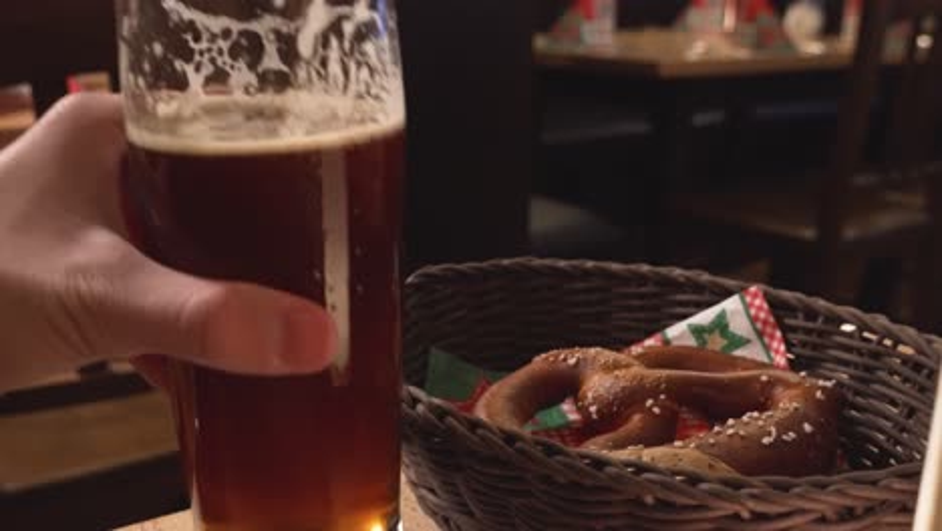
The z-distance from the camera to the salted pretzel @ x=669, y=387 is 67 centimetres.
The distance between the lens and point x=51, y=161 is 53 centimetres.
Point x=162, y=41 is at a depth of 52 centimetres.
The real-world distance between point x=35, y=330 and the salted pretzel @ x=669, y=387 is approximately 29 centimetres.
In camera coordinates, point x=35, y=330 has a depth of 48 centimetres.
Measured from the camera, point x=562, y=421 is 69 centimetres away.
The real-world distance between point x=162, y=41 and point x=51, y=161 is approximately 6 centimetres.
